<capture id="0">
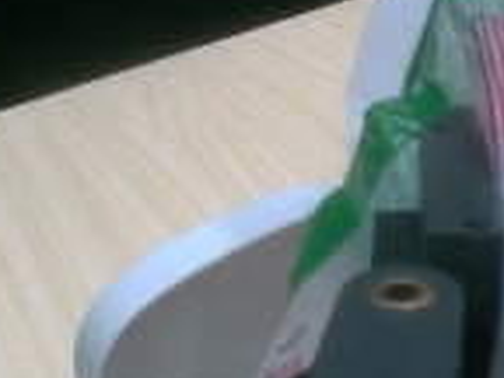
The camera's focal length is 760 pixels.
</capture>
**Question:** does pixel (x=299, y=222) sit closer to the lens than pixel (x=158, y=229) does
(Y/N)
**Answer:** Y.

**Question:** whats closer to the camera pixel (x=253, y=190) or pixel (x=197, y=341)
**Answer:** Pixel (x=197, y=341).

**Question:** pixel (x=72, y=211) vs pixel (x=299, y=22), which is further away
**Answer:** Pixel (x=299, y=22).

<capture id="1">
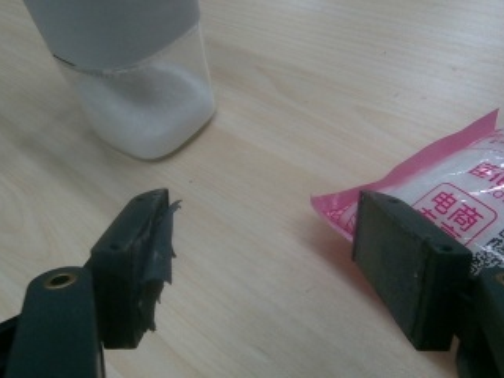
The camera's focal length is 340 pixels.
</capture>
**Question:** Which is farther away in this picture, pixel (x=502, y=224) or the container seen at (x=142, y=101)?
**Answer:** The container seen at (x=142, y=101).

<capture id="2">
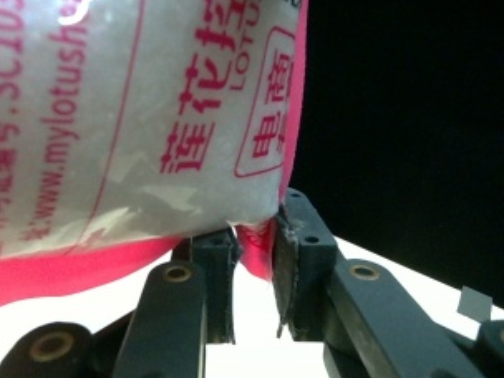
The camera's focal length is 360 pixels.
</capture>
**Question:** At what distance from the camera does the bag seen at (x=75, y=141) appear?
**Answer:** ~1.9 in.

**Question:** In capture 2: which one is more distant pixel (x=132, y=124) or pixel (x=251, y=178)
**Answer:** Pixel (x=251, y=178).

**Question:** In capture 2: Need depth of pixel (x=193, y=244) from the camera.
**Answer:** ~3.0 in.

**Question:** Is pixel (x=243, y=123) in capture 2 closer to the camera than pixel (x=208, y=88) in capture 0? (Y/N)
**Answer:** Y.

